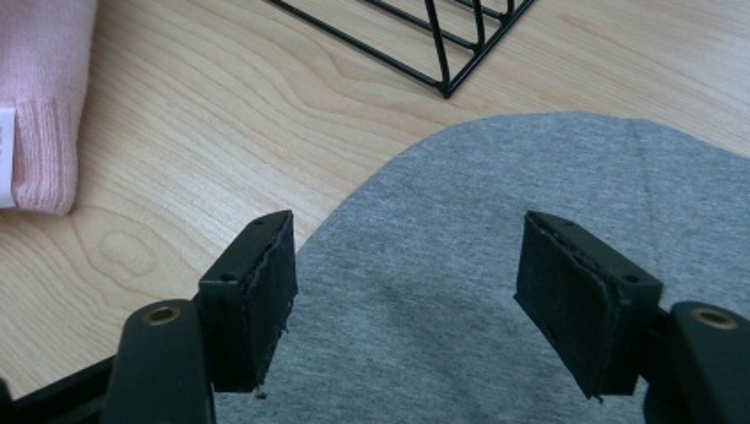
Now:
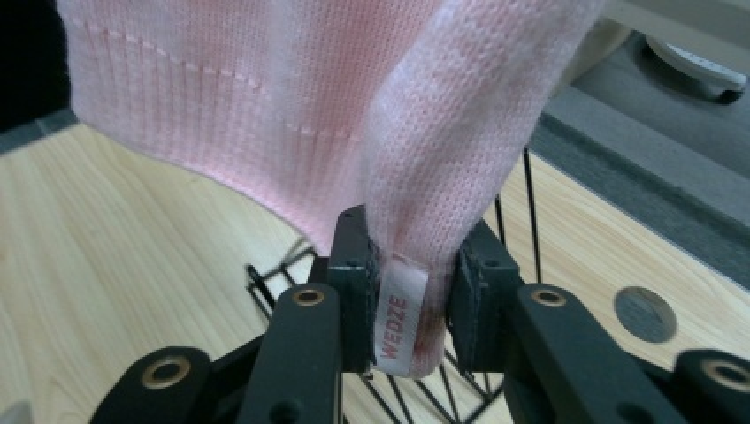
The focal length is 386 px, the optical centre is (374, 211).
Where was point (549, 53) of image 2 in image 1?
moved
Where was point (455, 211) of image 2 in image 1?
moved
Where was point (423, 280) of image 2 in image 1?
moved
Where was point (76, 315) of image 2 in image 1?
out of view
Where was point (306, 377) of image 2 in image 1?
on the gripper
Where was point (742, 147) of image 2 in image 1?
out of view
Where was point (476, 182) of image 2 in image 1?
moved
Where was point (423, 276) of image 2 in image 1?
moved
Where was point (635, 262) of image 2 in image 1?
out of view
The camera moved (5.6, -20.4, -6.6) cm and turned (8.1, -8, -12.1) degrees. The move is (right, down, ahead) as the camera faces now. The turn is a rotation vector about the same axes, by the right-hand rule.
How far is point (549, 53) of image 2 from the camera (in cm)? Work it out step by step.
Same point in image 1: it moved, so can't triangulate
Estimated depth ≈ 6.7 cm
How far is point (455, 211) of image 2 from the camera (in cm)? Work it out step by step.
Same point in image 1: it moved, so can't triangulate
Estimated depth ≈ 8.0 cm
